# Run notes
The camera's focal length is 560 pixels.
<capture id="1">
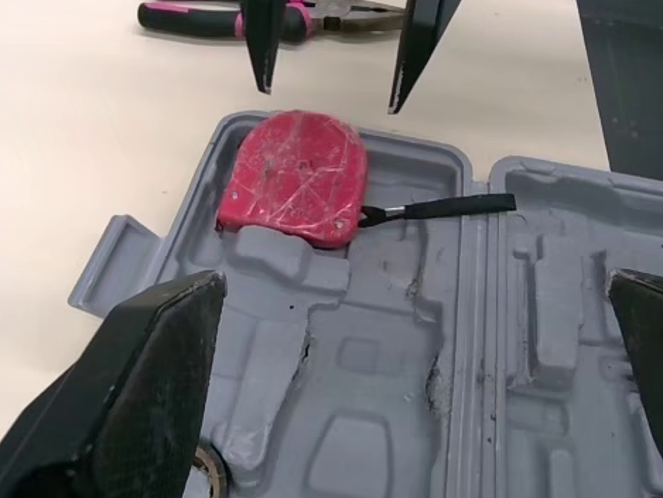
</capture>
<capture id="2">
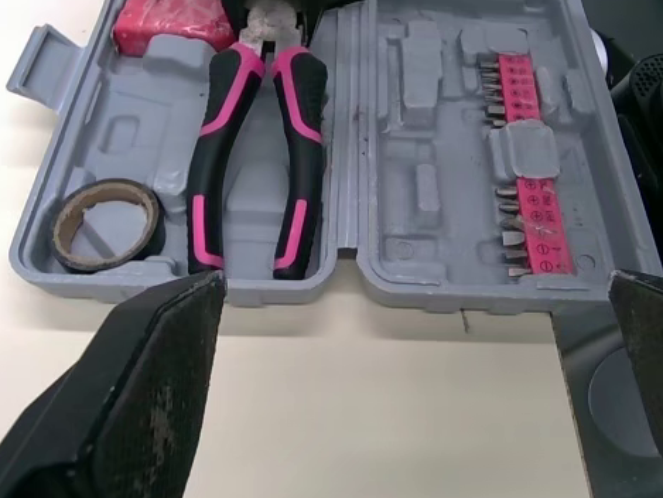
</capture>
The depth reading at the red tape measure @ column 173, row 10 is 10.8 in.
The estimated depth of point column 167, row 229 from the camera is 9.0 in.
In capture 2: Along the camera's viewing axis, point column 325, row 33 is 11.0 in out.
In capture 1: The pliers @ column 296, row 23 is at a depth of 12.6 in.
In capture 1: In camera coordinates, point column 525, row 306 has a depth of 8.7 in.
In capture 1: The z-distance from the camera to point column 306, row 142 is 9.8 in.
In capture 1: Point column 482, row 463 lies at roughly 7.2 in from the camera.
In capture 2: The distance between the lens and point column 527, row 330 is 8.5 in.
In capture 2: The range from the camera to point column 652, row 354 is 3.3 in.
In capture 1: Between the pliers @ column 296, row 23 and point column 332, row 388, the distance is 8.5 in.
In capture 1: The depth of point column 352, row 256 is 9.3 in.
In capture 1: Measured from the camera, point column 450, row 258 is 9.0 in away.
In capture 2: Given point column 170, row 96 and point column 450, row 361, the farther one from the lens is point column 170, row 96.
